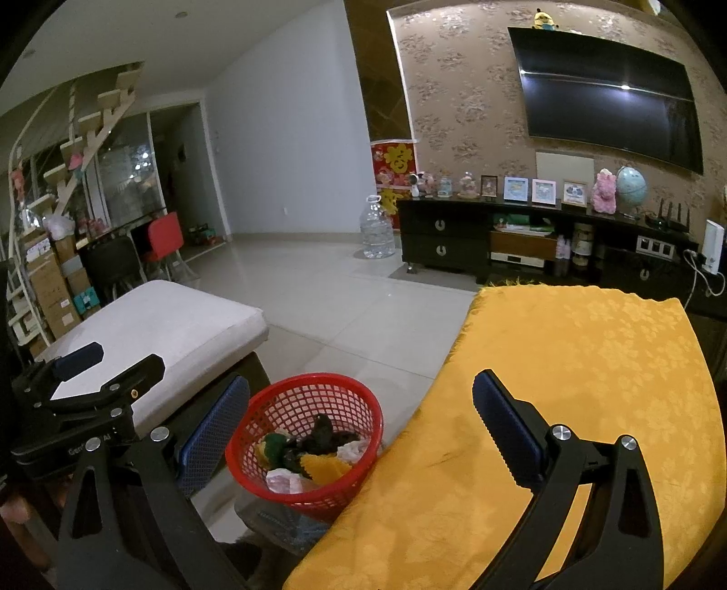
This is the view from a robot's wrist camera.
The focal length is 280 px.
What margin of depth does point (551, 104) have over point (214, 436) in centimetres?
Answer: Roughly 86 cm
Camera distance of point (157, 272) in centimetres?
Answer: Roughly 213 cm
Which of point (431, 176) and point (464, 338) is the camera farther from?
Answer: Point (431, 176)
